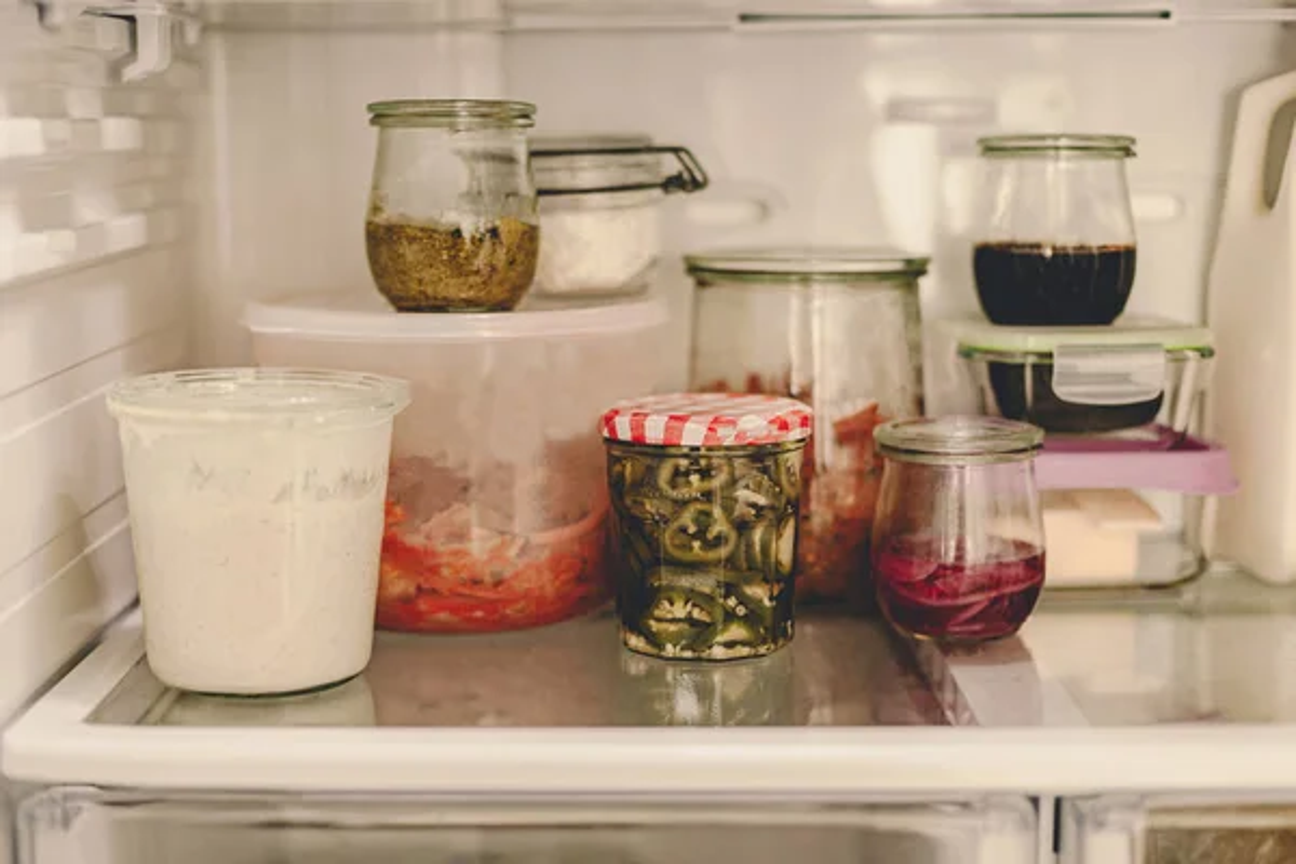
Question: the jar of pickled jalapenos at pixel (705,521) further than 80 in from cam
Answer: No

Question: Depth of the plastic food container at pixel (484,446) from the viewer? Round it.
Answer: Around 41 in

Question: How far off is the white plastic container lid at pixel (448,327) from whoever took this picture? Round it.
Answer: Around 41 in

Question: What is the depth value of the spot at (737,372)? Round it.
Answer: Around 44 in

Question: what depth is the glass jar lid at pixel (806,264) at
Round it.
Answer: Around 43 in

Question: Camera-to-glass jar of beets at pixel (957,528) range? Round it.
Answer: Around 40 in

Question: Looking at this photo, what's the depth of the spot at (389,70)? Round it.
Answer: Around 46 in

